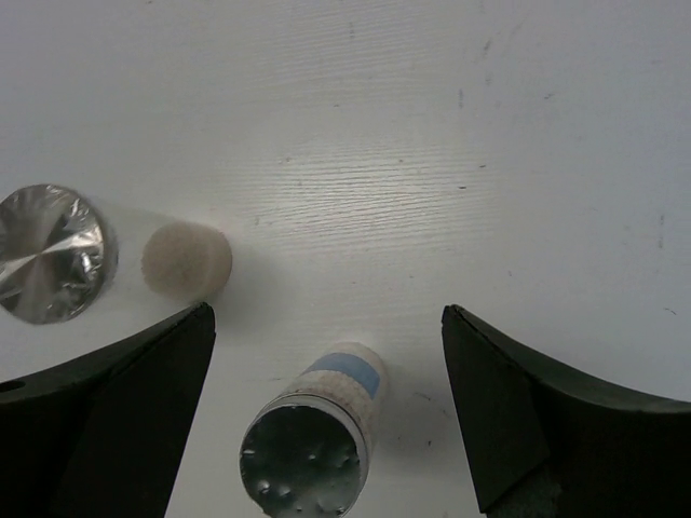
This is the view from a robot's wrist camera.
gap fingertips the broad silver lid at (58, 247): 5.6 inches
